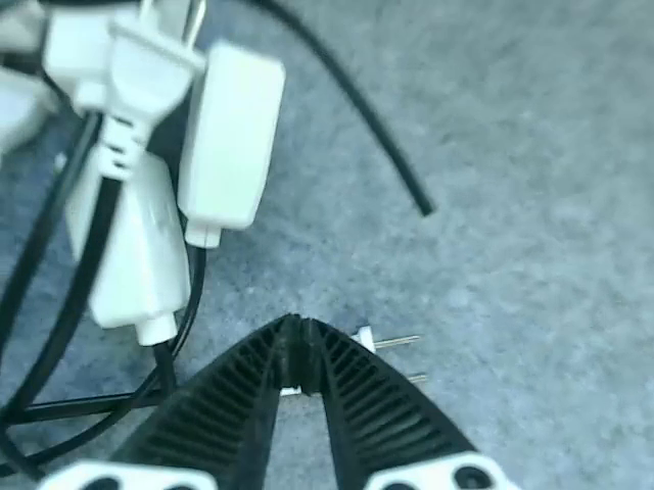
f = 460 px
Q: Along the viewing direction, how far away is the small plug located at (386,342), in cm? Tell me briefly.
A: 15.3 centimetres, roughly.
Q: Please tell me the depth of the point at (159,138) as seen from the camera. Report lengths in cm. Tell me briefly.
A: Around 14.8 centimetres.
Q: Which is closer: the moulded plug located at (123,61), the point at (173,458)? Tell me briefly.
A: The point at (173,458), it seems.
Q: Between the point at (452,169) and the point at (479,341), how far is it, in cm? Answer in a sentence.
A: I'd say 5.9 centimetres.
